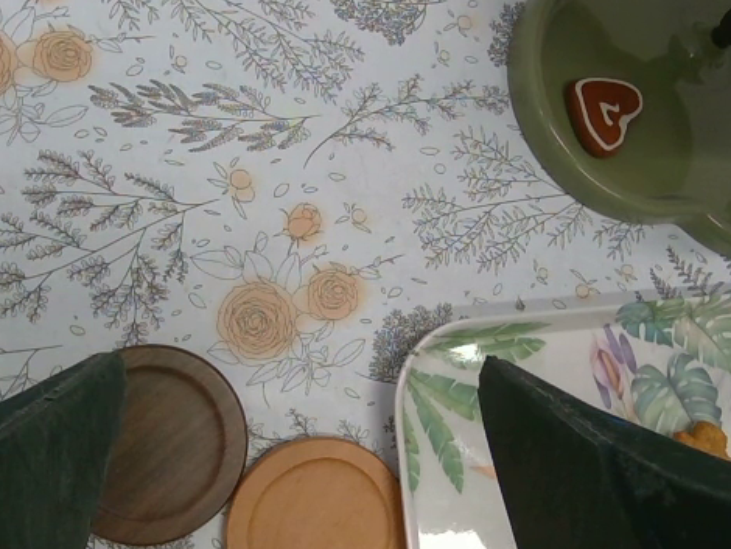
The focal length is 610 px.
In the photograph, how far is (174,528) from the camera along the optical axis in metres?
0.262

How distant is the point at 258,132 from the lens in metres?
0.312

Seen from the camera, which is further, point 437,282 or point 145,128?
point 437,282

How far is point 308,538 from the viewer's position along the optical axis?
0.281 meters

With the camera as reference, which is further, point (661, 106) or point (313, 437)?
point (661, 106)

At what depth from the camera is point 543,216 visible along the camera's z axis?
357mm

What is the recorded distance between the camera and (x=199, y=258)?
29.2 centimetres

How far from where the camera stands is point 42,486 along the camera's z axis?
99 mm

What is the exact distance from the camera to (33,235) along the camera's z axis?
0.269 m

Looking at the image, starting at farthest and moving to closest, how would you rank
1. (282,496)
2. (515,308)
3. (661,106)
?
(661,106)
(515,308)
(282,496)

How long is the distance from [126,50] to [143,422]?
0.182m

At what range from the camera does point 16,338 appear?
260 millimetres

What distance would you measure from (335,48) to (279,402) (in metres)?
0.189

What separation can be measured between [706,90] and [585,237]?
13.2cm

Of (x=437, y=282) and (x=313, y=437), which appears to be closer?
(x=313, y=437)

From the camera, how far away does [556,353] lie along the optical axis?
339 millimetres

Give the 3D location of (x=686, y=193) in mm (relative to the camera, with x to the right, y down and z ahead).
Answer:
(191, -48, 383)

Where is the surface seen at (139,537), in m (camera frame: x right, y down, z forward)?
(-0.100, 0.116, 0.257)

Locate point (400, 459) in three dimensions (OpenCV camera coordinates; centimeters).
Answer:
(1.6, 8.9, 29.2)

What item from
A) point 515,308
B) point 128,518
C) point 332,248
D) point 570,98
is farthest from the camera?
point 570,98

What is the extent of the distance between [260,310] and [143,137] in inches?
4.03

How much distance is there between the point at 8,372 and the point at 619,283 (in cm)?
32.7
